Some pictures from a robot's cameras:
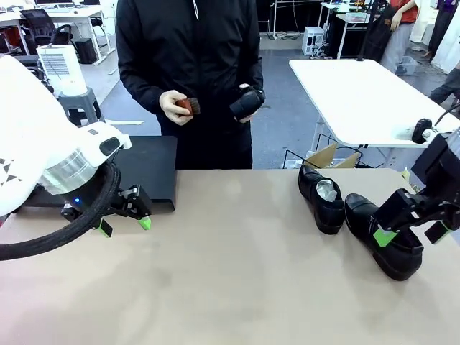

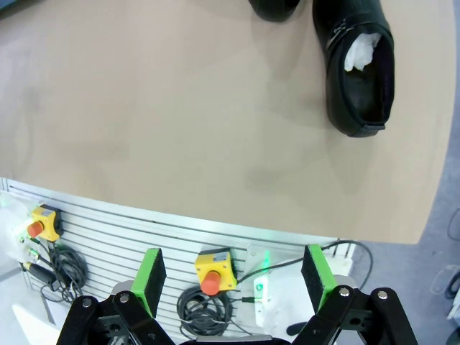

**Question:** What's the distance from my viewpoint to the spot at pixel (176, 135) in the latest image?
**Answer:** About 0.370 meters.

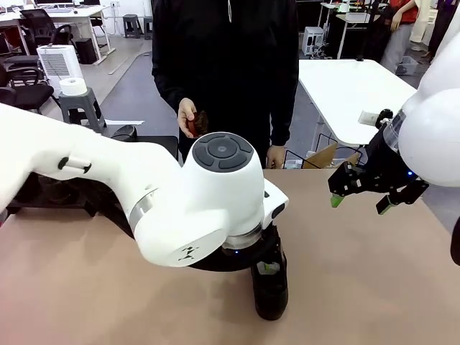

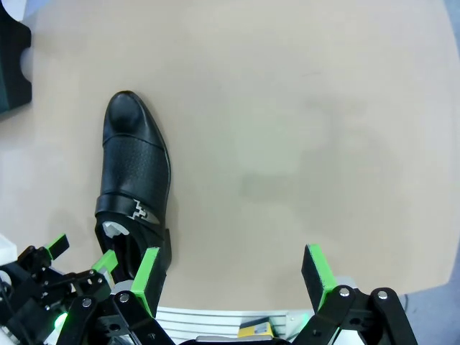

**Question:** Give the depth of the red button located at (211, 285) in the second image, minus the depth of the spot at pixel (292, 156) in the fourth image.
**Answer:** 0.156 meters.

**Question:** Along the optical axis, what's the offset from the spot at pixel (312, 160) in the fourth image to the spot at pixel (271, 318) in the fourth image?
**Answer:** About 0.199 meters.

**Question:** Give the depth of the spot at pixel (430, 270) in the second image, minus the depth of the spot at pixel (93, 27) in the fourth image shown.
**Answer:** 0.962 meters.

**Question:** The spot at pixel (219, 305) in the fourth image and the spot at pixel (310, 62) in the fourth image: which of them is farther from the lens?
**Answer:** The spot at pixel (219, 305) in the fourth image.

